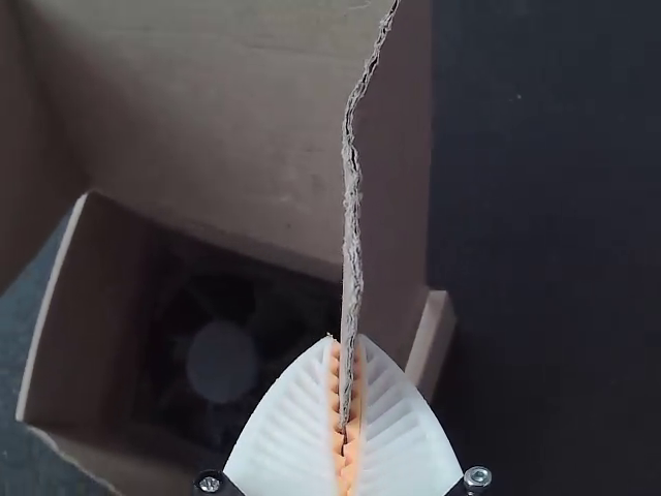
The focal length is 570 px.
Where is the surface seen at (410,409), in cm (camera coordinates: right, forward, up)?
(1.6, 11.8, -3.2)

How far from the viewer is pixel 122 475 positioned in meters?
0.232

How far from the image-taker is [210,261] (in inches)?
12.12

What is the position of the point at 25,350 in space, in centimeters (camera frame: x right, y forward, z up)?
(-22.7, 34.8, -6.6)

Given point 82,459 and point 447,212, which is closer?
point 82,459

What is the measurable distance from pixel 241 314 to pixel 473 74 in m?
0.195

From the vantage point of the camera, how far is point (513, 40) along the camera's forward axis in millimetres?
321

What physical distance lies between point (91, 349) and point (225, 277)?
8.5 centimetres

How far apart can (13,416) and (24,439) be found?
19mm

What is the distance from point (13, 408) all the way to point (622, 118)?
1.489 feet

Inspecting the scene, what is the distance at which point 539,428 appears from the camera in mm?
259

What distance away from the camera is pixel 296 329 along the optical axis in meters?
0.286

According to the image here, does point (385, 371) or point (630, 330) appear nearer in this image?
point (385, 371)

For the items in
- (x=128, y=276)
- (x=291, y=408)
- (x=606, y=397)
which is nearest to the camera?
(x=291, y=408)

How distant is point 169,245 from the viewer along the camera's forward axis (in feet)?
1.034

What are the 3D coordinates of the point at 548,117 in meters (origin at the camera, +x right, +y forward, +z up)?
(0.123, 0.302, 0.083)

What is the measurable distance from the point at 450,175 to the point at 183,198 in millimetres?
144

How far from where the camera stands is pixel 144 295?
305 mm

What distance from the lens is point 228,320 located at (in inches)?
11.59

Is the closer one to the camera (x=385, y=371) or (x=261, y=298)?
(x=385, y=371)

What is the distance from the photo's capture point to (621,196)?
279 mm

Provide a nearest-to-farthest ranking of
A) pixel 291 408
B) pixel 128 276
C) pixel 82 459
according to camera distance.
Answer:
pixel 291 408 → pixel 82 459 → pixel 128 276

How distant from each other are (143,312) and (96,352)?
1.59 inches
